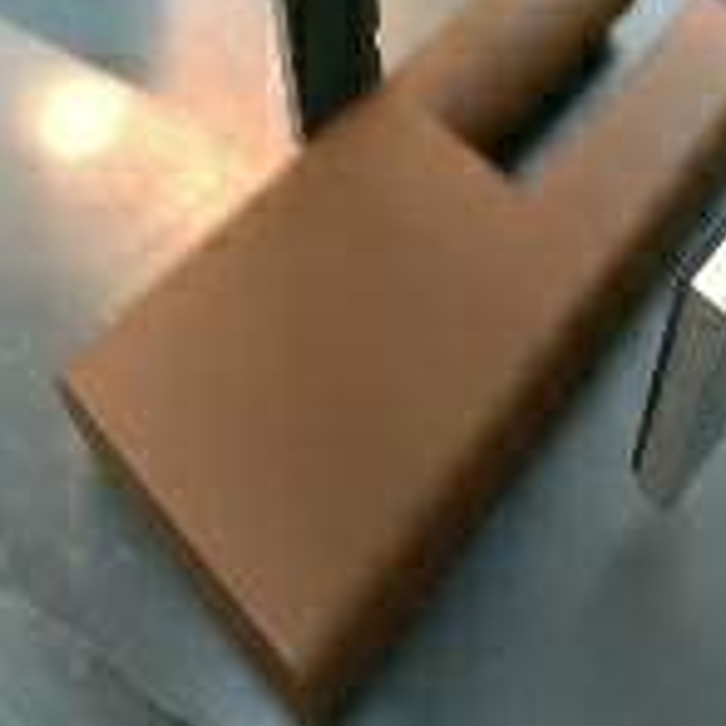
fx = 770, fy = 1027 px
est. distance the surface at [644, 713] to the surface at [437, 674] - 3.5 cm
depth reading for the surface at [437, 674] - 12.6 cm
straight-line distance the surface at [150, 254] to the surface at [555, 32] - 9.7 cm
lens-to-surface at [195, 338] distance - 13.6 cm
